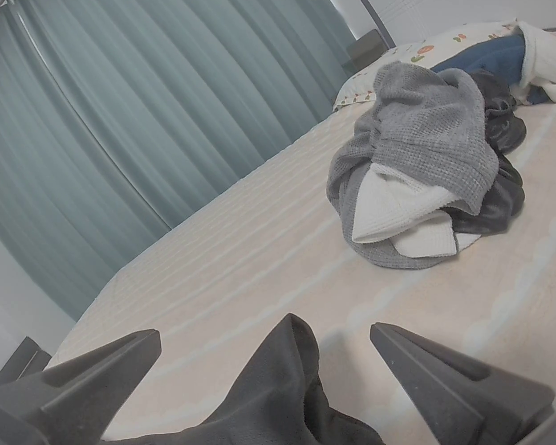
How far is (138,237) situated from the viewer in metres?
1.490

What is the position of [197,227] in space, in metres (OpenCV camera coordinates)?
(-0.299, 0.021, 0.827)

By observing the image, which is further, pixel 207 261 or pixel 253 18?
pixel 253 18

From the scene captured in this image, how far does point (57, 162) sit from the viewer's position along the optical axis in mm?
1186

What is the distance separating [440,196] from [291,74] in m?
1.381

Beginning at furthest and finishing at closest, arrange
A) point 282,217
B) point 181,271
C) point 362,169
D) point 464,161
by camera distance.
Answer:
point 181,271 > point 282,217 > point 362,169 > point 464,161

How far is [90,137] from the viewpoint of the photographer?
117.5 centimetres

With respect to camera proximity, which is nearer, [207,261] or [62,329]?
[207,261]

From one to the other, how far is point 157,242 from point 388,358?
1.257 meters

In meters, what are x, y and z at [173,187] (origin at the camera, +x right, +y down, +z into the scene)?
(-0.673, -0.226, 1.394)

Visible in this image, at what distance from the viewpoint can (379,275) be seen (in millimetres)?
206

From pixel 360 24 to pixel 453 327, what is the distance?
149.8 cm

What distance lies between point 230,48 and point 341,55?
0.677 m

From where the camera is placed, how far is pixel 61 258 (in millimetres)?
1472

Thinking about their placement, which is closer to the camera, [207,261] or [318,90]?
[207,261]

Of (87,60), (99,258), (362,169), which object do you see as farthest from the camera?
(99,258)

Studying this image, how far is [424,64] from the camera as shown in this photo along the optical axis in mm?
453

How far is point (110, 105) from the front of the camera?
1.122 m

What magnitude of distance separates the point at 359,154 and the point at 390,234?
11.7cm

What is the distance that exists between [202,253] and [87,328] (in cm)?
61.1

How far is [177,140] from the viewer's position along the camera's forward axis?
1.283 meters

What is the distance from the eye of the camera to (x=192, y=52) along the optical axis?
1.090 meters

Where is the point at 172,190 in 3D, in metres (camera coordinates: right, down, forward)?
(-0.682, -0.207, 1.400)
